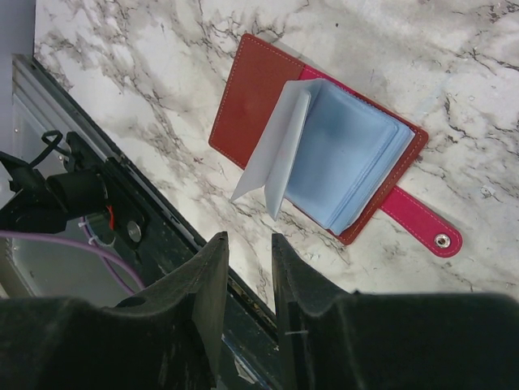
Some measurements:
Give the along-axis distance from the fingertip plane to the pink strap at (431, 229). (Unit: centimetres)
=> Around 4 cm
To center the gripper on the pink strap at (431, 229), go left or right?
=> Right
